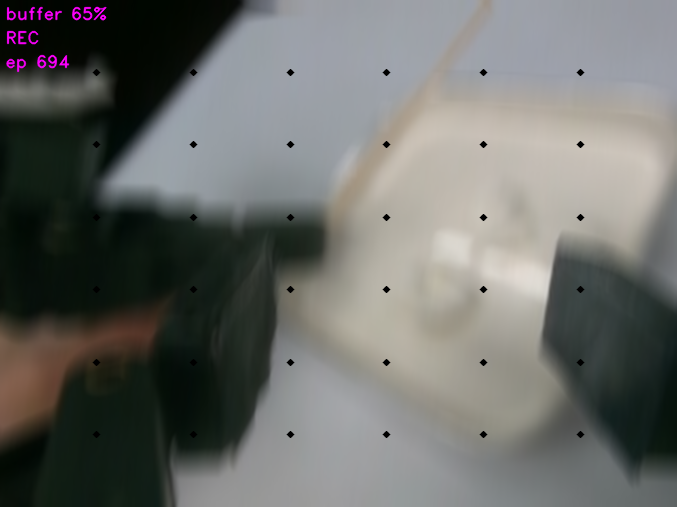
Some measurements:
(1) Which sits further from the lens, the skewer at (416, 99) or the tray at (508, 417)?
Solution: the skewer
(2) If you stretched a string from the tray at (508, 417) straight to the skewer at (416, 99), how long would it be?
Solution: approximately 17.3 centimetres
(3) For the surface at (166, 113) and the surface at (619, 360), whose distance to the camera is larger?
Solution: the surface at (166, 113)
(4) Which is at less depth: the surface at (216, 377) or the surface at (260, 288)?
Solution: the surface at (216, 377)
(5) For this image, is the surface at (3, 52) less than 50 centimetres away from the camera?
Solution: no
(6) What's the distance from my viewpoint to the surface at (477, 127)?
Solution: approximately 23.8 centimetres
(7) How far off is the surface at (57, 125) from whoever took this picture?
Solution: approximately 16.8 centimetres
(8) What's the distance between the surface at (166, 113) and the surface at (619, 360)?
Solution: approximately 49.9 centimetres
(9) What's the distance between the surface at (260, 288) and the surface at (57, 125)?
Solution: approximately 12.5 centimetres
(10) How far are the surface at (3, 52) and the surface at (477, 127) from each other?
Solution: approximately 89.5 centimetres
